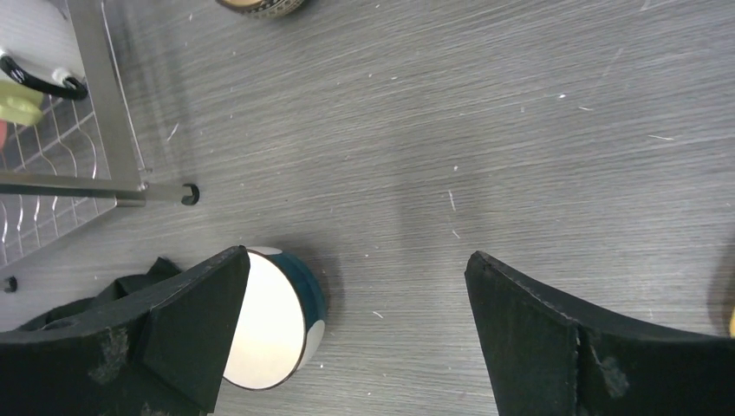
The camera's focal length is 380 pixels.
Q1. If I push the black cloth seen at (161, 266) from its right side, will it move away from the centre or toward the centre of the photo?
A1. Away from the centre

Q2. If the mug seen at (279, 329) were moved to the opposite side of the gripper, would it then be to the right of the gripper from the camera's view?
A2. Yes

